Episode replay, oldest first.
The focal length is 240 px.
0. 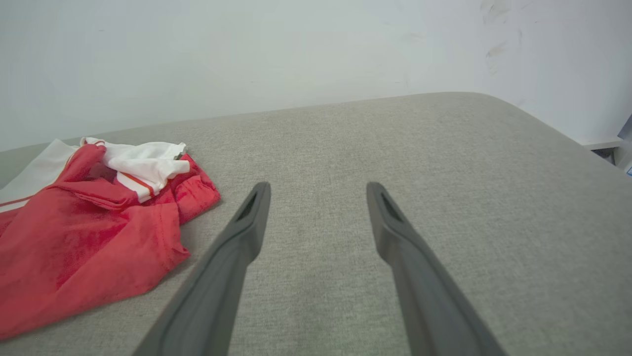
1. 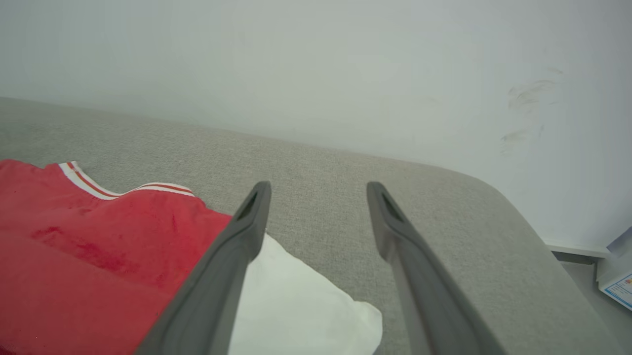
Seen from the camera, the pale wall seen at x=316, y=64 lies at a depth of 47 cm.
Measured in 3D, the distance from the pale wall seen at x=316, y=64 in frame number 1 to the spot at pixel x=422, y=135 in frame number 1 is 27 cm.
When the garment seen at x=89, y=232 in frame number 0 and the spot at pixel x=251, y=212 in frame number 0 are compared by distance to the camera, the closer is the spot at pixel x=251, y=212 in frame number 0.
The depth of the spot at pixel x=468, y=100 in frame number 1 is 48 cm.
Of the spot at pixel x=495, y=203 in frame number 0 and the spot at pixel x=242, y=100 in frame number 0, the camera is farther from the spot at pixel x=242, y=100 in frame number 0.
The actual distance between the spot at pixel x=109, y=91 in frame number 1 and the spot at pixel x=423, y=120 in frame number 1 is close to 71 cm.
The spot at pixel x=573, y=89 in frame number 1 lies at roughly 44 cm from the camera.
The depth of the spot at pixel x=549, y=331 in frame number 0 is 13 cm.
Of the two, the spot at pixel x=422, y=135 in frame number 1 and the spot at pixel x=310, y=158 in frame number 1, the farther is the spot at pixel x=422, y=135 in frame number 1.
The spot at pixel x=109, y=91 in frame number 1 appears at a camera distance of 54 cm.
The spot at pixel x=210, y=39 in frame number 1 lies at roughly 46 cm from the camera.
